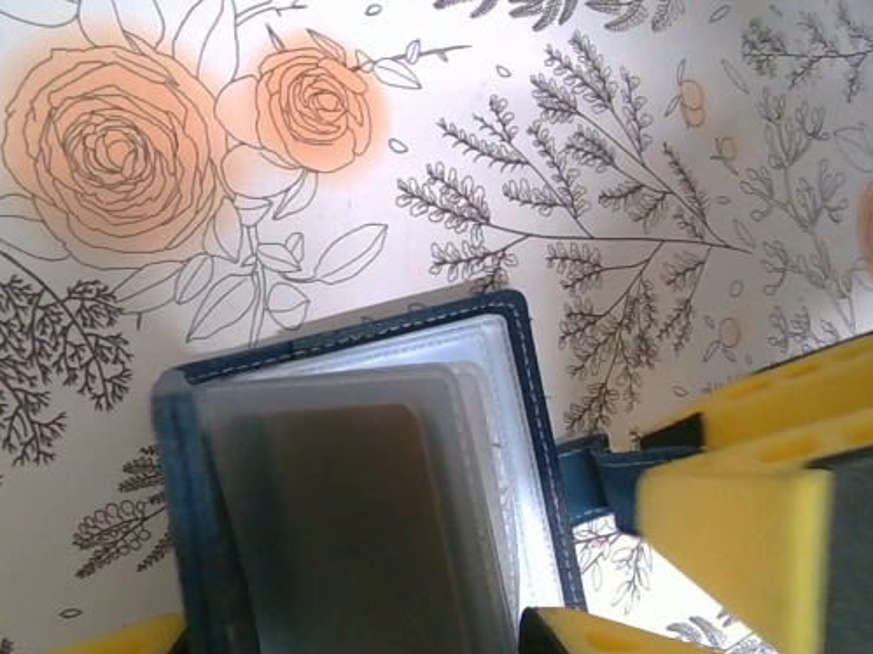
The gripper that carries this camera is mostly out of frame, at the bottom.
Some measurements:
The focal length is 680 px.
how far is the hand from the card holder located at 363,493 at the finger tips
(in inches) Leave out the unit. 0.9
